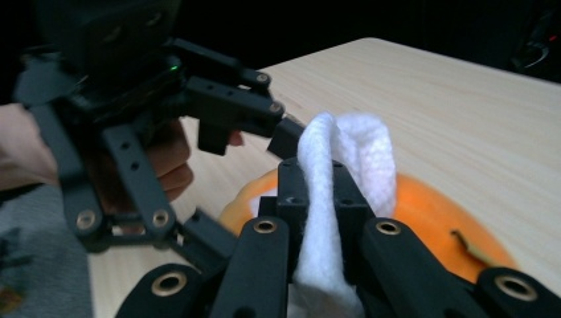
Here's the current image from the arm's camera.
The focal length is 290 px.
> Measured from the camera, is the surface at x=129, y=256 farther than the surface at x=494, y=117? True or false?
false
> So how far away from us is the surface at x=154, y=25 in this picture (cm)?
about 12.9 centimeters
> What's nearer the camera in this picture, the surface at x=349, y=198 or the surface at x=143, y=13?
the surface at x=349, y=198
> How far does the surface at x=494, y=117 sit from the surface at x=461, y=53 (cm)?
about 138.5 centimeters
